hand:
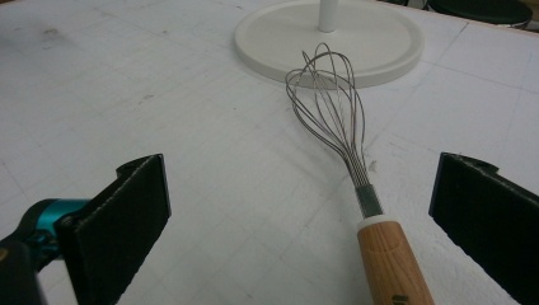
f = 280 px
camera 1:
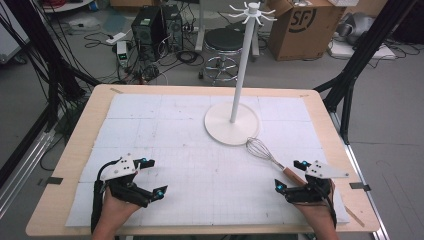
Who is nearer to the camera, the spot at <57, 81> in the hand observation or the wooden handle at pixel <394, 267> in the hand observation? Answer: The wooden handle at pixel <394, 267> in the hand observation
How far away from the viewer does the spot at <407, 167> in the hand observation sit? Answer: About 0.183 metres
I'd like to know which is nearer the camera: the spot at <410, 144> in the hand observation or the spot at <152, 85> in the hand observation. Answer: The spot at <410, 144> in the hand observation
